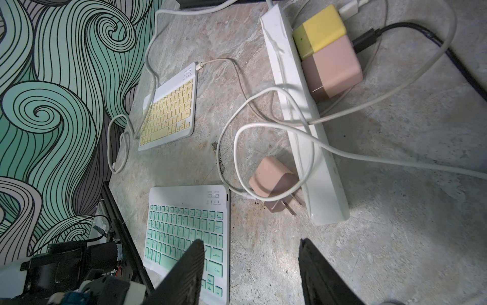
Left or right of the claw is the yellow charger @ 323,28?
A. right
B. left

A

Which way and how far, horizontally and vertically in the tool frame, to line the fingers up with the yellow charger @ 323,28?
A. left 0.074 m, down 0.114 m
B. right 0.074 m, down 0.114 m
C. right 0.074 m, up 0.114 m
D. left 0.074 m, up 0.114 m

C

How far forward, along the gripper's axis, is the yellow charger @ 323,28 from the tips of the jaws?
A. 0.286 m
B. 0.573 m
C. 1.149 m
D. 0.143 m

D

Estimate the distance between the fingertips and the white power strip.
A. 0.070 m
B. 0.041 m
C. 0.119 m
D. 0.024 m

A

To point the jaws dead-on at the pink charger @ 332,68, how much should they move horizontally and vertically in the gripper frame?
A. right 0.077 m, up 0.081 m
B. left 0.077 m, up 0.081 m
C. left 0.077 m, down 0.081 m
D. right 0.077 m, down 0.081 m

A

